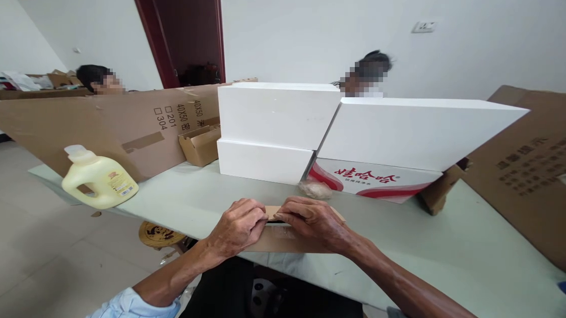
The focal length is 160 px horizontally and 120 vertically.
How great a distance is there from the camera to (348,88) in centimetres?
135.1

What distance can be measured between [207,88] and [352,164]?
0.693 m

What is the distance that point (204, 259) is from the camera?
0.701ft

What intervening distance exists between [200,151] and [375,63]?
1247mm

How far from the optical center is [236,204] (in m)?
0.273

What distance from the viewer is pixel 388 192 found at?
680 mm

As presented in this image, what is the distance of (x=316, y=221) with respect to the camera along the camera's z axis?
0.251 m

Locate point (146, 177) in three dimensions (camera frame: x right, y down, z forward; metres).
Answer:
(-0.571, 0.100, 0.542)

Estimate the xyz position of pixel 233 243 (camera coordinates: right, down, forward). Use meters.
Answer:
(-0.074, 0.173, 0.226)

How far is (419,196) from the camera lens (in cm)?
73.6

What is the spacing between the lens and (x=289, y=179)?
670mm

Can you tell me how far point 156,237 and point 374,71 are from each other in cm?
170.1

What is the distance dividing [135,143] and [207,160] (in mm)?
312

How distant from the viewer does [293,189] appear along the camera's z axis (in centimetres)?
67.1

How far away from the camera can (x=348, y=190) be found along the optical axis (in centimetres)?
70.9

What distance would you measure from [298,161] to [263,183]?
0.644 ft

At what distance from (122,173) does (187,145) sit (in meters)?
0.286

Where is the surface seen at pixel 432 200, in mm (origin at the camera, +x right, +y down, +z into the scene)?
(472, 186, 667)
